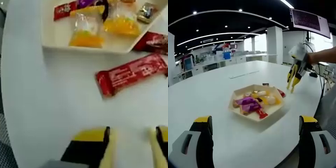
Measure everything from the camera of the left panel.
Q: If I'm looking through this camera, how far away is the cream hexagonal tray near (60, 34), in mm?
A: It's about 227 mm away.
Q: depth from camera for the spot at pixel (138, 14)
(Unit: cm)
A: It's 19.2 cm away.
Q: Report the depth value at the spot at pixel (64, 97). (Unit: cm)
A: It's 19.5 cm away.
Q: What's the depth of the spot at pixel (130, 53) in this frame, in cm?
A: Depth: 18.8 cm.
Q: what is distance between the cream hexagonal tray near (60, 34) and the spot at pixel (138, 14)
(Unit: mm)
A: Straight line: 126 mm.
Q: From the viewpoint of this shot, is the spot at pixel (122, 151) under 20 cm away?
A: yes
